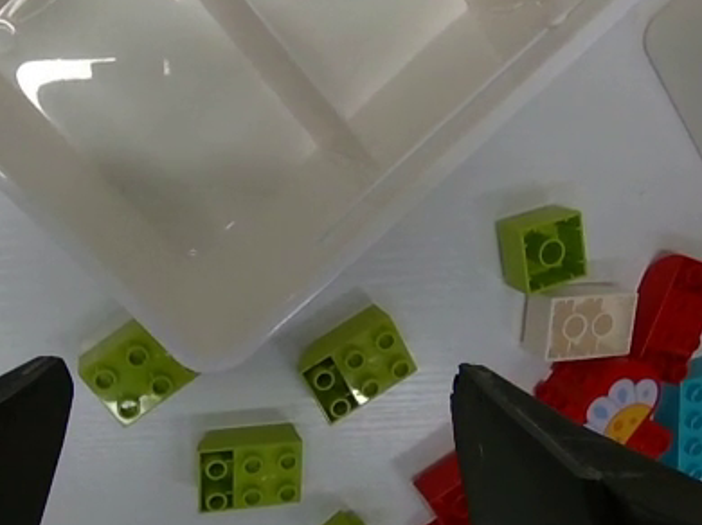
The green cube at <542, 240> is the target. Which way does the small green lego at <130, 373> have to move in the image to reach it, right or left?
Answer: Right.
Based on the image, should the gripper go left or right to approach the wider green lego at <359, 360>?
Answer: Right.
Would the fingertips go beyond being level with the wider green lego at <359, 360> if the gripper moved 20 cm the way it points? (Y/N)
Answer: Y.
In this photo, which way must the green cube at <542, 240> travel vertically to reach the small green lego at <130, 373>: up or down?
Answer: Down.
